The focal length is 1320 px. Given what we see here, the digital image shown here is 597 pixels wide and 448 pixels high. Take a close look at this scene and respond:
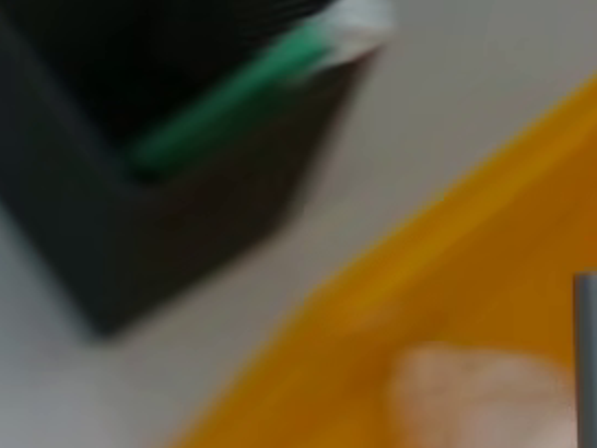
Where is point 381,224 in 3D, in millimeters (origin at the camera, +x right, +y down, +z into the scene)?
(27, 0, 426)

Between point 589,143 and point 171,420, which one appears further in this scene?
point 171,420

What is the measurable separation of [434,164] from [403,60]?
41 mm

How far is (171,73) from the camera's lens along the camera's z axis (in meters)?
0.42

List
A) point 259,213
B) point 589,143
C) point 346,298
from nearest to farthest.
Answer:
1. point 346,298
2. point 589,143
3. point 259,213

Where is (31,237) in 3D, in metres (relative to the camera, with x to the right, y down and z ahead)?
(-0.077, 0.004, 0.383)

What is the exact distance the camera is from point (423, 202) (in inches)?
17.03

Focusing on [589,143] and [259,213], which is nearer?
[589,143]

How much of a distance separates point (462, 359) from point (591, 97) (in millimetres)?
98

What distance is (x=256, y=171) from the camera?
340 millimetres

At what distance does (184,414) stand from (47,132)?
0.353ft

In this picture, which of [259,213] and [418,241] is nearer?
[418,241]

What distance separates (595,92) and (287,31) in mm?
84

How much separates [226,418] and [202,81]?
137mm

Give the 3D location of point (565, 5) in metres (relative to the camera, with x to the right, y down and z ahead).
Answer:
(0.097, -0.079, 0.477)

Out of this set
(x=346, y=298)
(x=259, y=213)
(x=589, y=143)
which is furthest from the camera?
(x=259, y=213)

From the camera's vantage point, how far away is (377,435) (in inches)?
15.37

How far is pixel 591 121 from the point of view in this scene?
0.31 metres

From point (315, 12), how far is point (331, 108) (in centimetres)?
2.5

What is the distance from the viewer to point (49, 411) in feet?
1.24

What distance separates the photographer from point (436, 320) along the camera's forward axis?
0.39m

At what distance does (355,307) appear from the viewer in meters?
0.28

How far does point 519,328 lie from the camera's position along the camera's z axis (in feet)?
1.35
